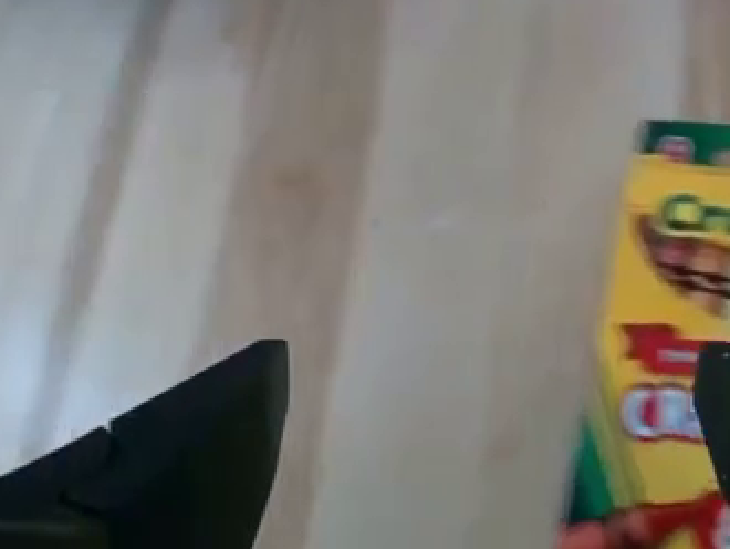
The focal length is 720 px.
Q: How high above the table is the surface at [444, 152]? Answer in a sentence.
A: The surface at [444, 152] is 0.0 centimeters above the table.
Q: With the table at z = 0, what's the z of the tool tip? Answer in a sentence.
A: To bring its tips level with the table, the hand must descend 7.1 centimeters.
